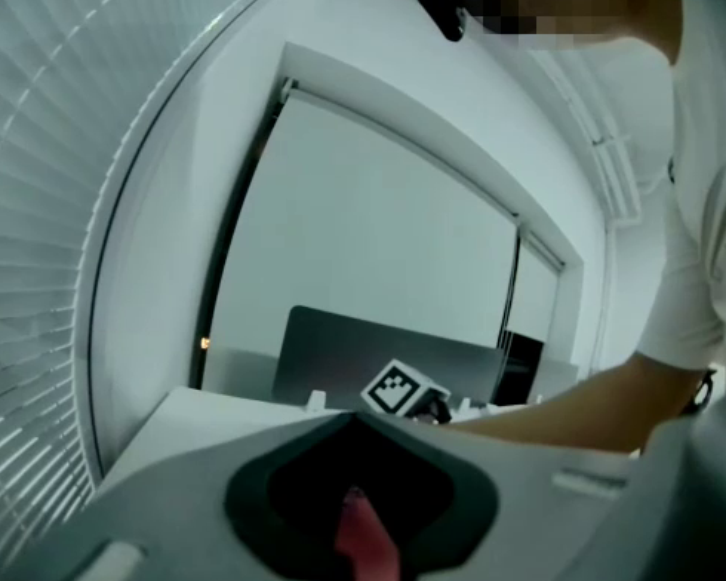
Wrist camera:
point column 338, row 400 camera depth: 52.7cm
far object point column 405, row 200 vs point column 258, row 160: Point column 405, row 200
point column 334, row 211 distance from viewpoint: 70.6cm
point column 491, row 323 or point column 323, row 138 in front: Point column 323, row 138
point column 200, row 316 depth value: 55.5cm
